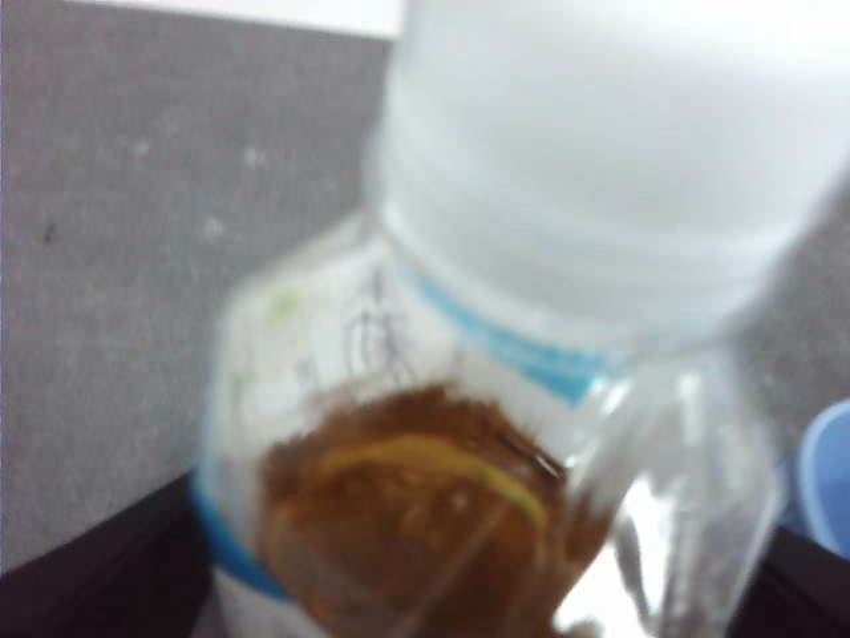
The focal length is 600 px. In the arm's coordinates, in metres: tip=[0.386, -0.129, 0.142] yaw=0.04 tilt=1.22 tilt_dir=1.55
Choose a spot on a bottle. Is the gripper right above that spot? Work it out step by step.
Bottle: pixel (437, 505)
Where the gripper would land: (411, 569)
Offset right in the picture ≈ 0.009 m
Offset up in the picture ≈ 0.025 m
Picture right, in the arm's axes = (cos(yaw), sin(yaw)) = (cos(0.04), sin(0.04)) = (0.999, 0.040)
Picture up, in the arm's axes = (-sin(yaw), cos(yaw)) = (-0.040, 0.999)
Move = offset right × picture right + offset up × picture up = 0.009 × (0.999, 0.040) + 0.025 × (-0.040, 0.999) = (0.008, 0.025) m
New position = tip + move = (0.386, -0.129) + (0.008, 0.025) = (0.394, -0.104) m
Distance to move = √(0.008² + 0.025²) = 0.026 m
Lined up (within 0.02 m)? 0.026 ≥ 0.02, so no
